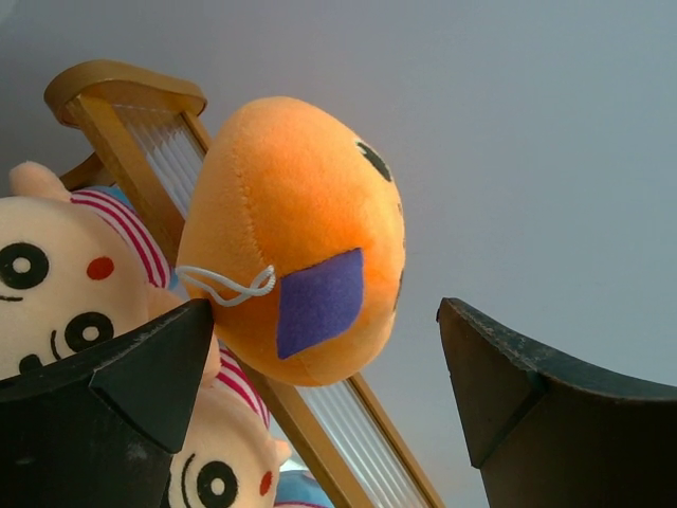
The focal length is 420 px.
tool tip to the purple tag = 18 mm
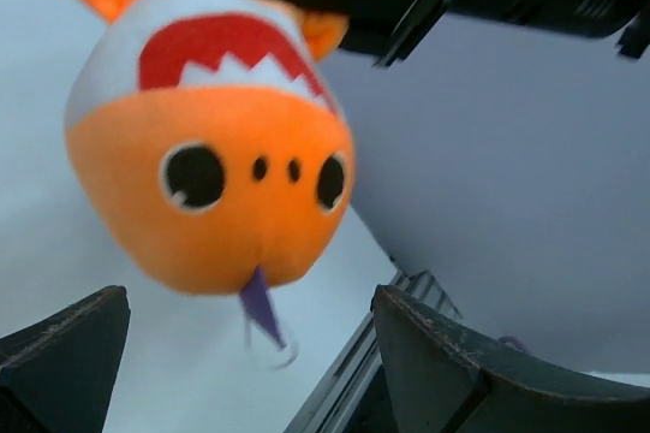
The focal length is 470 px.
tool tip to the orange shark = 53 mm
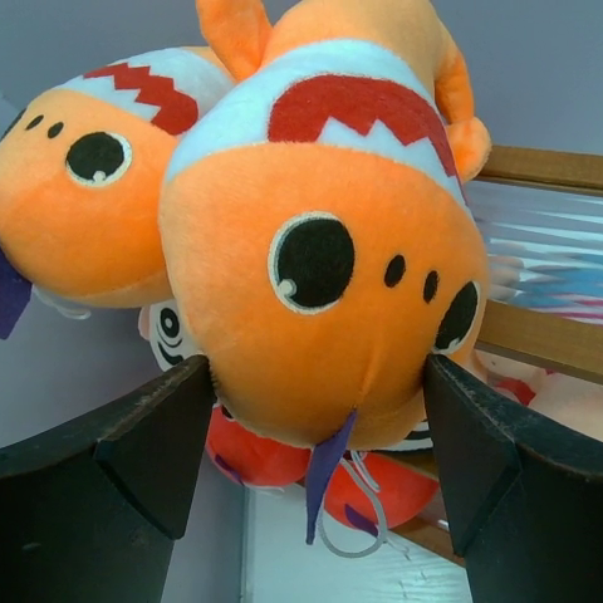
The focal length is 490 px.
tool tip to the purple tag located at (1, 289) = 125 mm
